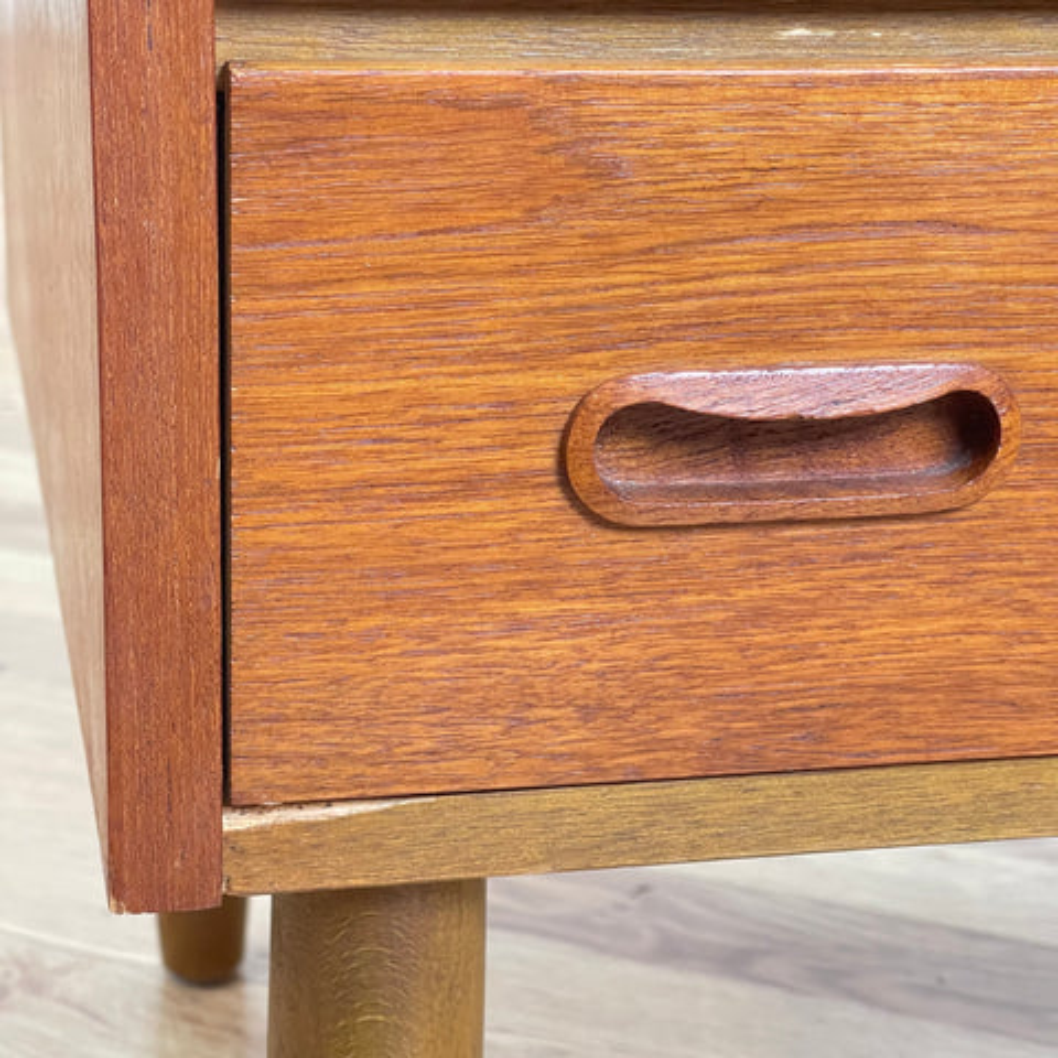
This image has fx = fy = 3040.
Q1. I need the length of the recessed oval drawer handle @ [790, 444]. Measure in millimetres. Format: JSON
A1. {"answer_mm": 94}

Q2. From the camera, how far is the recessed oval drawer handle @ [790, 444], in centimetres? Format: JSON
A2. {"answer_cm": 63.6}

